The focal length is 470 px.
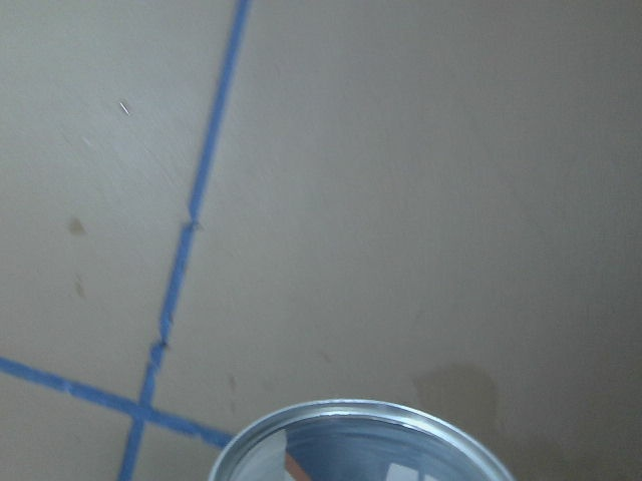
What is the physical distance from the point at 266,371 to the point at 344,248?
0.093m

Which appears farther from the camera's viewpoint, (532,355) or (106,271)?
(106,271)

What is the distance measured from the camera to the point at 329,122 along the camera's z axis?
0.315 m

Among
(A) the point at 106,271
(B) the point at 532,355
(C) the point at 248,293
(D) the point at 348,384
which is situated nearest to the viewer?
(B) the point at 532,355

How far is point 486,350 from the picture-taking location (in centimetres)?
26.9

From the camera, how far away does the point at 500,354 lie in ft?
0.876

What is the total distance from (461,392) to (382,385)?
4.5cm

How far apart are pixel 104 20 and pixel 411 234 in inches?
11.77

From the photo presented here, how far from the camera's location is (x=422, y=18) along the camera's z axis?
0.311 metres

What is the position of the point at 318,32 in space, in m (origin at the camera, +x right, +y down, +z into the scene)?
(-0.002, -0.148, 0.327)

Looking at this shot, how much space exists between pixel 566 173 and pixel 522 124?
40mm

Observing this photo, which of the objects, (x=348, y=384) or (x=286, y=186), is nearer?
(x=348, y=384)

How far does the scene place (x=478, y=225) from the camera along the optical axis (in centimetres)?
28.2

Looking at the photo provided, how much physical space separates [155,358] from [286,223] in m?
0.126

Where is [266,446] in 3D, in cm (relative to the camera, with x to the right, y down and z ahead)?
(-1.7, 6.4, 14.8)

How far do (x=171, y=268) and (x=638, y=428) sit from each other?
294mm

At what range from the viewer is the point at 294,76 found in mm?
326

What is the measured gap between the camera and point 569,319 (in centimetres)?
26.2

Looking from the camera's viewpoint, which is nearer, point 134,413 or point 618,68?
point 618,68

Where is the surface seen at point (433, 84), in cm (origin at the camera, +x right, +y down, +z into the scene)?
(7.3, -10.3, 30.2)

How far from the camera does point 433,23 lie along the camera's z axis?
12.15 inches

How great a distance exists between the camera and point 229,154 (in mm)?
328

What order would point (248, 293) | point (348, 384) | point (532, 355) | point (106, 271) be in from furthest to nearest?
point (106, 271) > point (248, 293) > point (348, 384) > point (532, 355)
